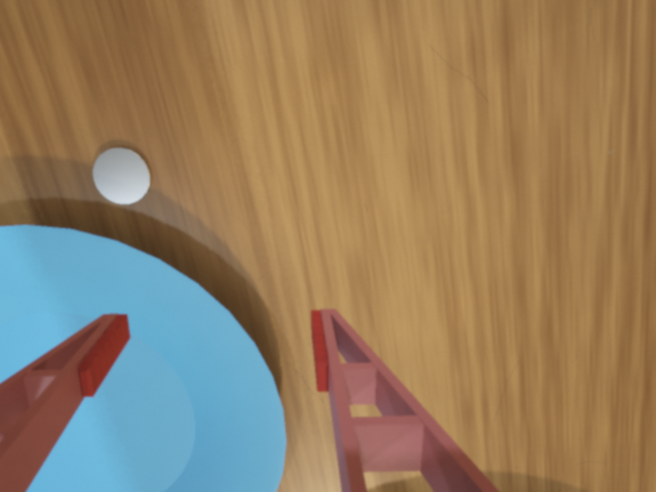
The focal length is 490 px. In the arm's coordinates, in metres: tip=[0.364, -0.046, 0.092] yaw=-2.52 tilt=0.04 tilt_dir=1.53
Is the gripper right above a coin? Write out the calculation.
Coin: at (121, 175)
Spot straight below the gripper: (256, 207)
Error right in the image ≈ -0.053 m
Error up in the image ≈ 0.015 m
Image right, in the arm's axes = (cos(yaw), sin(yaw)) = (cos(-2.52), sin(-2.52)) = (-0.813, -0.582)
Image up, in the arm's axes = (-sin(yaw), cos(yaw)) = (0.582, -0.813)
Move = error right × image right + error up × image up = -0.053 × (-0.813, -0.582) + 0.015 × (0.582, -0.813) = (0.052, 0.019) m
Goal = tip + move = (0.364, -0.046) + (0.052, 0.019) = (0.416, -0.027) m
Distance to move = √(0.052² + 0.019²) = 0.055 m
Lined up (within 0.02 m)? 0.055 ≥ 0.02, so no
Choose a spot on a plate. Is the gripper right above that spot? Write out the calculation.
Plate: at (155, 404)
Spot straight below the gripper: (256, 207)
Error right in the image ≈ -0.051 m
Error up in the image ≈ -0.092 m
Image right, in the arm's axes = (cos(yaw), sin(yaw)) = (cos(-2.52), sin(-2.52)) = (-0.813, -0.582)
Image up, in the arm's axes = (-sin(yaw), cos(yaw)) = (0.582, -0.813)
Move = error right × image right + error up × image up = -0.051 × (-0.813, -0.582) + (-0.092) × (0.582, -0.813) = (-0.012, 0.104) m
Goal = tip + move = (0.364, -0.046) + (-0.012, 0.104) = (0.352, 0.058) m
Distance to move = √((-0.012)² + 0.104²) = 0.105 m
Lined up (within 0.02 m)? 0.105 ≥ 0.02, so no
